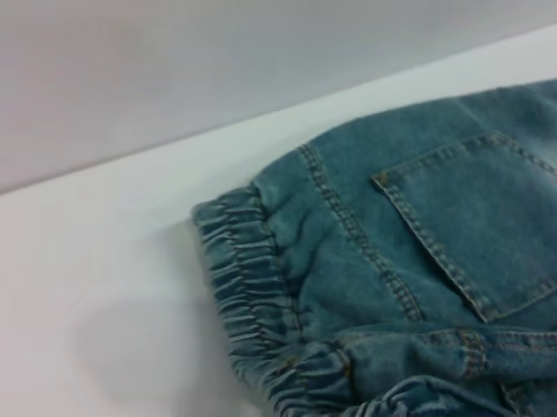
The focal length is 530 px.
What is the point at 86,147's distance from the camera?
1.121 feet

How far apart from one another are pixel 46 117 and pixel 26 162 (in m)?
0.04

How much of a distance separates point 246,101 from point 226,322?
15.8cm

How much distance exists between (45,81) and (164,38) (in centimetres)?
6.8

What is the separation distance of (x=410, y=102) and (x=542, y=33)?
7.67 inches

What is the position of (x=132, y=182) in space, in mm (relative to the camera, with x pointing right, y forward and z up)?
(-97, 367, 20)

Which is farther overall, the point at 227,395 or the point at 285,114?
the point at 285,114

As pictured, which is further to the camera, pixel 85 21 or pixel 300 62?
pixel 300 62

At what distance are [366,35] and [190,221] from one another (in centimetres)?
18.3

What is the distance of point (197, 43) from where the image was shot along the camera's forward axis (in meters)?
0.31

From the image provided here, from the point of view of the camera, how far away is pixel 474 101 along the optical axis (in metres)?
0.44

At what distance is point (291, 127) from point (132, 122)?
128 millimetres

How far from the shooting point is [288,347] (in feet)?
0.98

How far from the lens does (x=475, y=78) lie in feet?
1.55

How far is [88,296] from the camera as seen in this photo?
1.070 ft

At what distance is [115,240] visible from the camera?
0.34 meters

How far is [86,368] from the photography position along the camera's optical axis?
12.26 inches

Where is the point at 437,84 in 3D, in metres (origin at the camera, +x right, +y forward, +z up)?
(0.141, 0.460, 0.110)

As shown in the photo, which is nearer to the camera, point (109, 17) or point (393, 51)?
point (109, 17)

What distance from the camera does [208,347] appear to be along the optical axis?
1.071 ft

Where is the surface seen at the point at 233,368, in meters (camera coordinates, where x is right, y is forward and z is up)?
(-0.023, 0.304, -0.090)
